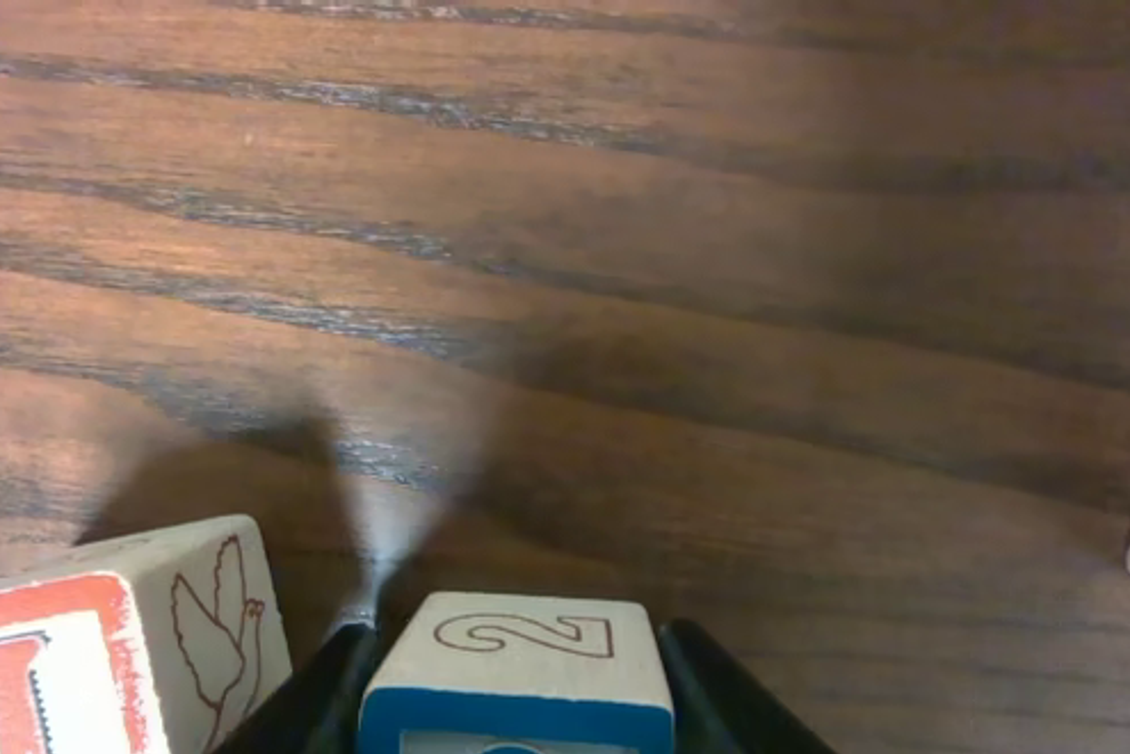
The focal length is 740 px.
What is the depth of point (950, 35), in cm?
9.1
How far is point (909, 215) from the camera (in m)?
0.092
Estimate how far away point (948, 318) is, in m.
0.092
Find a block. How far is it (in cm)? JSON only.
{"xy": [514, 709], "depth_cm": 6.9}
